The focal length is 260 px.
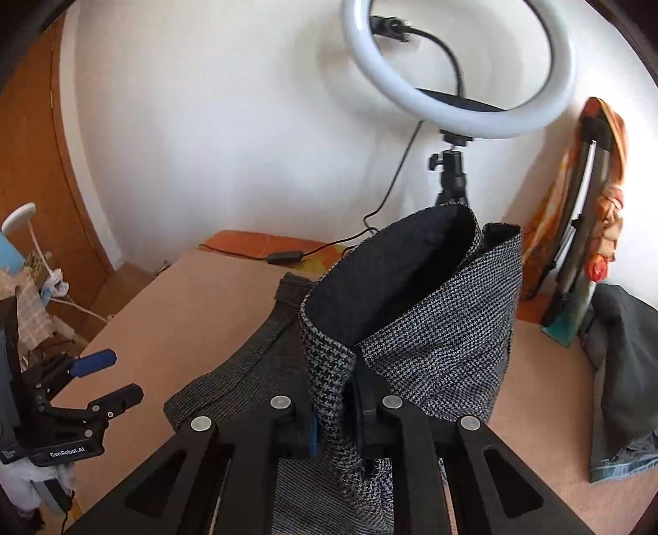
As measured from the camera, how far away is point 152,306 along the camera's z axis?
1.219 feet

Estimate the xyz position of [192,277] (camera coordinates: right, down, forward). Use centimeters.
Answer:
(-25.1, 1.6, 42.7)

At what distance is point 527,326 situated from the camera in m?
0.272

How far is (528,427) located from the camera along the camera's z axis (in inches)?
6.51

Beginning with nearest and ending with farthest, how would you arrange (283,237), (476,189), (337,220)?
(476,189), (337,220), (283,237)

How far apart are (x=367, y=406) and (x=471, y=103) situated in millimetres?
268

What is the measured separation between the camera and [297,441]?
0.201 feet

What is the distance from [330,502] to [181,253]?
0.843 meters

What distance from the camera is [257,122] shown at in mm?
388

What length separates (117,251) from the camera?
3.802ft

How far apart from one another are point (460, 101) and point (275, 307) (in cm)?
31.3

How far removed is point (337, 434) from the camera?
0.255ft

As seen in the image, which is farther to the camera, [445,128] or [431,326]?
[445,128]

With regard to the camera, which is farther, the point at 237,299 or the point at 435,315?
the point at 237,299

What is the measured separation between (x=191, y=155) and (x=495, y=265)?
24.27 inches

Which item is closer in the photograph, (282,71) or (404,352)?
(404,352)

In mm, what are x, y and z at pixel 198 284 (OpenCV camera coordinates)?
(-227, 28, 408)

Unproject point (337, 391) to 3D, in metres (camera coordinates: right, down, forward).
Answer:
(0.003, 0.042, 0.080)

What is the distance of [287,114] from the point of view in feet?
1.175

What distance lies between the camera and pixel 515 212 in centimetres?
29.0

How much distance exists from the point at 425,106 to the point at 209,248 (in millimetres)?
480

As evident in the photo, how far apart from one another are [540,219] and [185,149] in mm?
696

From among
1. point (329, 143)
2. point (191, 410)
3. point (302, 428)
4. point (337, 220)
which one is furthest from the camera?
point (337, 220)
